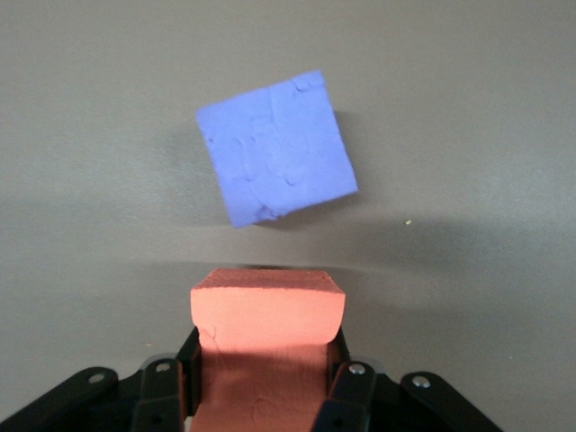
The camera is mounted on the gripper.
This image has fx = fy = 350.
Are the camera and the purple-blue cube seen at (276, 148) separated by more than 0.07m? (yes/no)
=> Yes.
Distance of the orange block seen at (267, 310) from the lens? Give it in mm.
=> 133mm.
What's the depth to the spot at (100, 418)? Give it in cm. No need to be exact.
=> 10cm.
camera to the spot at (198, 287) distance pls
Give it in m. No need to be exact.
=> 0.13m.
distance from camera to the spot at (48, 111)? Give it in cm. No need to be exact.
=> 22cm.
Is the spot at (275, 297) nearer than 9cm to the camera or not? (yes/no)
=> No.
